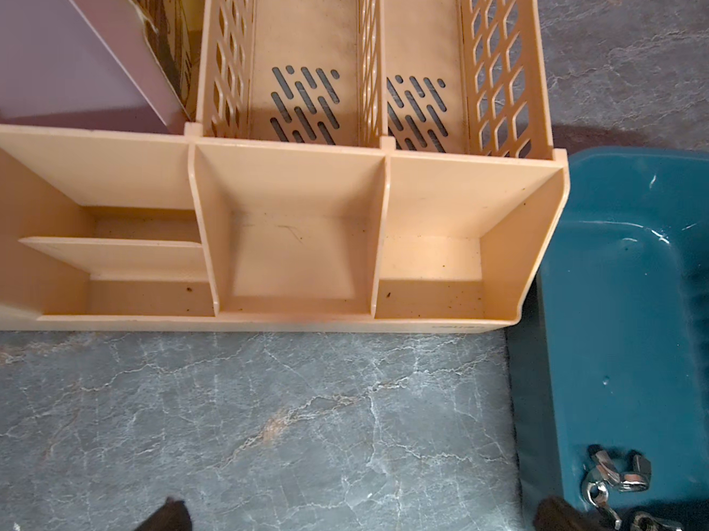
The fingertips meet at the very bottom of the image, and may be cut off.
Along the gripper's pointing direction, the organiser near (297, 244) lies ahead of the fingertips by 14 cm.
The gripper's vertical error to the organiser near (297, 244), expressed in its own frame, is 3 cm up.
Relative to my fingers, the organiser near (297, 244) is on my left.
